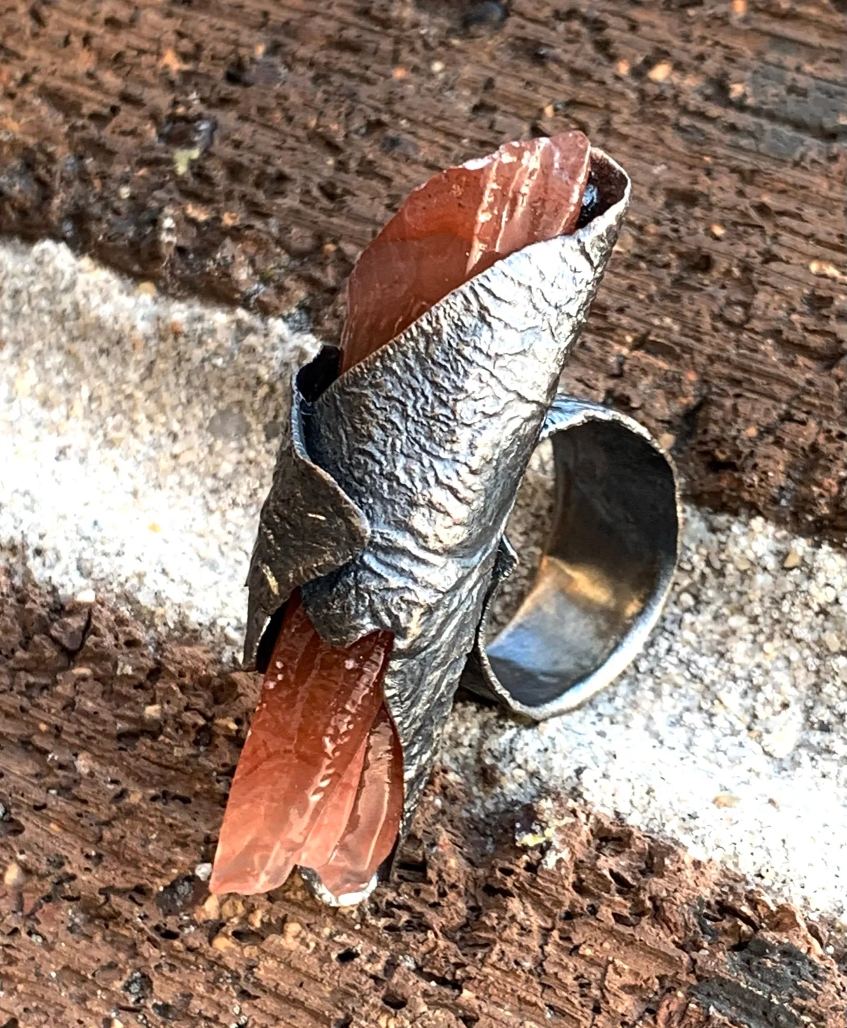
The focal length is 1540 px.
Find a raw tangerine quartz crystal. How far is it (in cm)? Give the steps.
Position in the image: (312, 682)
Opposite edges: (271, 887), (502, 147)
Span in pixels = sqrt((502 - 271)^2 + (887 - 147)^2) = 775 px
Physical span ≈ 4.5 cm
Depth = focal length * physical span / span in pixels = 1540 * 4.5 / 775 = 8.9 cm
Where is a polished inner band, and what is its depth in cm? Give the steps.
Position in the image: (589, 566)
Opposite edges: (540, 718), (635, 425)
Span in pixels = sqrt((635 - 540)^2 + (718 - 425)^2) = 308 px
Physical span ≈ 2.2 cm
Depth = focal length * physical span / span in pixels = 1540 * 2.2 / 308 = 11.0 cm
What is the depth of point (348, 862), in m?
0.093
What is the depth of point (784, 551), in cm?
11.1
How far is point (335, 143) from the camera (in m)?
0.115
